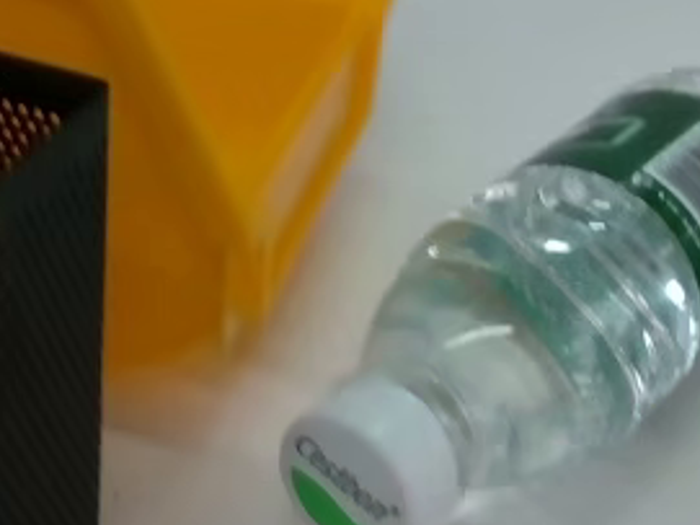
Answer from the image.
<question>Of the two, the surface at <58, 275> and the surface at <143, 518>, which one is farther back?</question>
<answer>The surface at <143, 518>.</answer>
<question>does the surface at <440, 11> exceed 110 centimeters in distance from the camera</question>
<answer>no</answer>
<question>Estimate depth: the surface at <494, 345>. Report lengths in cm.</question>
<answer>Maybe 31.8 centimeters.</answer>
<question>Which one is more in the foreground, the surface at <685, 45> or the surface at <151, 500>?</question>
<answer>the surface at <151, 500></answer>
<question>How far is the surface at <554, 435> from me, looking through this camera in cm?</question>
<answer>32.4 centimeters or so.</answer>
<question>Give the 3D distance separating the surface at <151, 500> and the surface at <440, 11>. Report lengths in cm.</question>
<answer>My estimate is 28.7 centimeters.</answer>
<question>The surface at <554, 435> and the surface at <494, 345>: distance in cm?</question>
<answer>About 2.3 centimeters.</answer>
